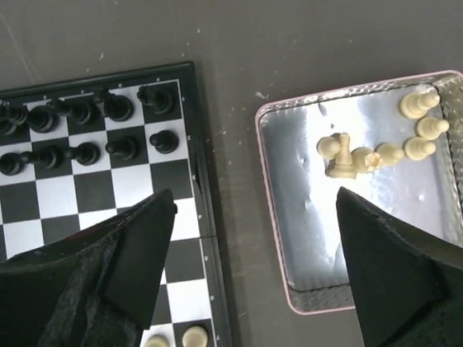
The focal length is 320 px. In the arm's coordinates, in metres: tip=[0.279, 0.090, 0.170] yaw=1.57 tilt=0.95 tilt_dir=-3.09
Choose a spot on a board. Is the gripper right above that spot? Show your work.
Board: at (46, 204)
Going straight down, the gripper lands at: (266, 186)
Error right in the picture: about -0.199 m
Error up in the picture: about -0.019 m
Picture right, in the arm's axes = (cos(yaw), sin(yaw)) = (cos(1.57), sin(1.57)) = (0.001, 1.000)
Picture up, in the arm's axes = (-sin(yaw), cos(yaw)) = (-1.000, 0.001)
Move = error right * picture right + error up * picture up = -0.199 * (0.001, 1.000) + (-0.019) * (-1.000, 0.001) = (0.019, -0.199) m
New position = tip + move = (0.279, 0.090) + (0.019, -0.199) = (0.298, -0.109) m
Distance to move = sqrt(0.019^2 + (-0.199)^2) = 0.200 m
Lined up (within 0.02 m)? 0.200 >= 0.02, so no
